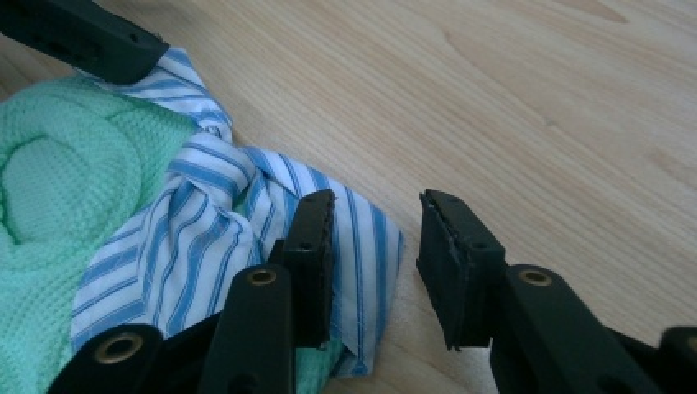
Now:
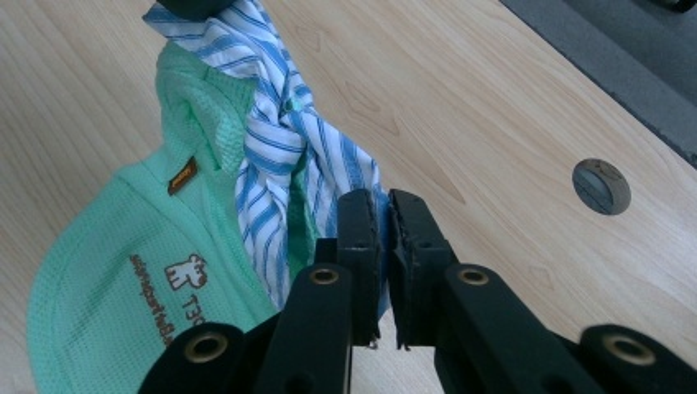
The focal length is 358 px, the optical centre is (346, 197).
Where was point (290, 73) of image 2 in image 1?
moved
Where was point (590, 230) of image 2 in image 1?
out of view
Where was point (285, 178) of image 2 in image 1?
moved
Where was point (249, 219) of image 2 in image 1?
moved
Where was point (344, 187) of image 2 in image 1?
moved
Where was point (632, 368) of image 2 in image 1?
on the gripper
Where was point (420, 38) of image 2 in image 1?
out of view
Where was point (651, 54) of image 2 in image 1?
out of view
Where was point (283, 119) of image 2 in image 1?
moved
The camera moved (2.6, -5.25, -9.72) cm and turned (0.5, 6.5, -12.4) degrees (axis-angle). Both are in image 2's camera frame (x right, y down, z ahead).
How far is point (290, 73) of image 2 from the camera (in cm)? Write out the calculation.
Same point in image 1: it moved, so can't triangulate
Depth ≈ 10.0 cm
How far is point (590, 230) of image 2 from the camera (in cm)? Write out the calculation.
Same point in image 1: out of view, so can't triangulate
Depth ≈ 26.3 cm
